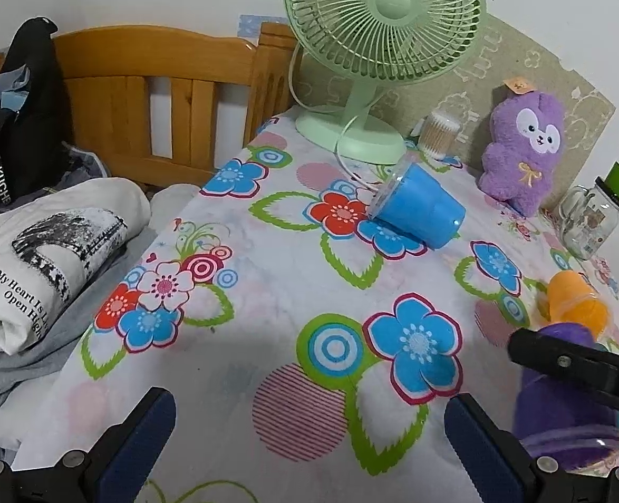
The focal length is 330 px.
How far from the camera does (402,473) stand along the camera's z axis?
0.154m

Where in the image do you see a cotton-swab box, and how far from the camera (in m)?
[439,133], 0.486 m

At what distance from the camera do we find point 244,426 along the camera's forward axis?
158mm

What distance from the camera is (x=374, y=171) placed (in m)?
0.413

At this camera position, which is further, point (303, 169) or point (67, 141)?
point (67, 141)

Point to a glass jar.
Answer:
(587, 220)

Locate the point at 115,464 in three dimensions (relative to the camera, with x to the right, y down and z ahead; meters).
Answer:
(-0.050, 0.052, 0.058)

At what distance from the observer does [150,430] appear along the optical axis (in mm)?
81

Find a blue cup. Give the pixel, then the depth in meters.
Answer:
[416, 207], 0.285 meters

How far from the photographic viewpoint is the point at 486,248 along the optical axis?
0.350 meters

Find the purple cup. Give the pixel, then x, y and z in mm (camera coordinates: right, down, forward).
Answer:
[563,405], at (124, 68, 107)

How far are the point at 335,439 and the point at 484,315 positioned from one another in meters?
0.186

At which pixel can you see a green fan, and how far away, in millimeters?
(379, 30), 276 millimeters

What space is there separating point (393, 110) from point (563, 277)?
391 mm

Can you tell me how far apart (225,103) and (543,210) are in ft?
2.147

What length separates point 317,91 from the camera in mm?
528

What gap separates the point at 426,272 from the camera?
0.944 ft

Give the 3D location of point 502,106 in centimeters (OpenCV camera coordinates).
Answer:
(30.9, -24.8, 42.4)

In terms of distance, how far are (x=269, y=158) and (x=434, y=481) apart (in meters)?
0.356

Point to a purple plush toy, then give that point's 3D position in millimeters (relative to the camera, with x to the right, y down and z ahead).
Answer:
(524,152), at (333, -169, 412)

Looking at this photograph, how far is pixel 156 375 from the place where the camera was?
0.167 m

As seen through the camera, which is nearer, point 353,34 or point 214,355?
point 214,355

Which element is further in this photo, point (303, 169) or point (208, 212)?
point (303, 169)
